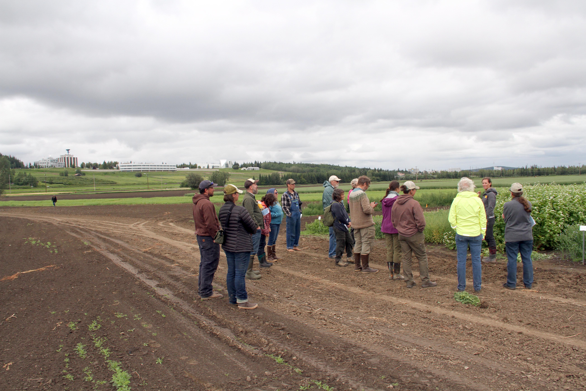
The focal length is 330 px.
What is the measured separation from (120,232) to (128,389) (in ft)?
46.2

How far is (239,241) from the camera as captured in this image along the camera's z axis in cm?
560

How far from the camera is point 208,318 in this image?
517cm

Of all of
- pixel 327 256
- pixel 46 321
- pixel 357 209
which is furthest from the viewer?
pixel 327 256

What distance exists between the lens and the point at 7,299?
6.20 metres

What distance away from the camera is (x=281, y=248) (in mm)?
11203

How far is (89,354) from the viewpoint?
13.3 feet

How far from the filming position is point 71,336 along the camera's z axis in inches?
178

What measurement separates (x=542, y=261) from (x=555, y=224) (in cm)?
141

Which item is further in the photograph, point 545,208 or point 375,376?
point 545,208

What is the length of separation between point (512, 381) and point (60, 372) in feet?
15.8

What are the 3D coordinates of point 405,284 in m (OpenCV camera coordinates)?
(2.29, 1.80, 6.70)

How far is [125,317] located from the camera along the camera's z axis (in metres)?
5.22

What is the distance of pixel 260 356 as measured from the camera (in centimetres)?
399

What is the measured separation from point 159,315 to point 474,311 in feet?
16.3

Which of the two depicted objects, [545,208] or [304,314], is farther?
[545,208]

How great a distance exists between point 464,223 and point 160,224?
17144mm

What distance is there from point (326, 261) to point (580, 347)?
5.66 metres

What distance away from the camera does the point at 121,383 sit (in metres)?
3.46

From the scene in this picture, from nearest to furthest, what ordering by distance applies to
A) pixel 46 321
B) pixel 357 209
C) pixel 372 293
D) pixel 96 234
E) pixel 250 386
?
pixel 250 386 → pixel 46 321 → pixel 372 293 → pixel 357 209 → pixel 96 234

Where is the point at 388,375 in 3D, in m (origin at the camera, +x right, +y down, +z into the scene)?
(1.01, 1.92, 3.51)

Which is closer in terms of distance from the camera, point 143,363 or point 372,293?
point 143,363

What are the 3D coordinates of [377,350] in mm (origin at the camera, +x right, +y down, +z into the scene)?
(1040, 1901, 4062)
